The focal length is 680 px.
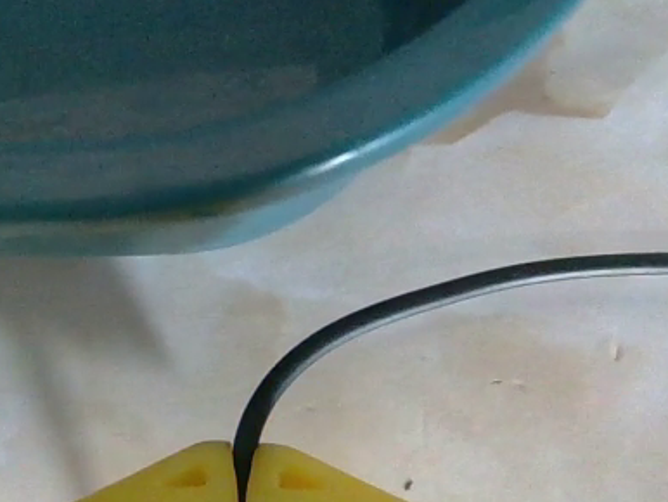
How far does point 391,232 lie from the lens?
11.5cm

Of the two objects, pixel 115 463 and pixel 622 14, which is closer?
pixel 115 463

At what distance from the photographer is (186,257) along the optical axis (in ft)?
0.360

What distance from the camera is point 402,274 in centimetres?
11.4

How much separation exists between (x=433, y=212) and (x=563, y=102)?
1.21 inches

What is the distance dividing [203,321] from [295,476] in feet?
0.112

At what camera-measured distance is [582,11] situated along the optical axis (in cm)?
12.8

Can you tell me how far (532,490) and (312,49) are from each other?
0.079 metres

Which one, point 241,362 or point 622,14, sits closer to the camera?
point 241,362

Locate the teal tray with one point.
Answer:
(213, 186)

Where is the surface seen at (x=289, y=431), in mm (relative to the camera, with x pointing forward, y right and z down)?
(106, -7, 28)

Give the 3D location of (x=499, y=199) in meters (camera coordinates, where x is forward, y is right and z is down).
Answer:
(0.118, 0.027, -0.009)

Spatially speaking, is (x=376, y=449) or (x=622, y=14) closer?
(x=376, y=449)

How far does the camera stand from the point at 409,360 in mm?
111

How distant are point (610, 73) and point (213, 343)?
0.273ft

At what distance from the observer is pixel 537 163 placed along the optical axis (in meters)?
0.120

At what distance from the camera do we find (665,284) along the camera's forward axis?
0.118 meters

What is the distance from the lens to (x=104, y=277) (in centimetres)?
10.8
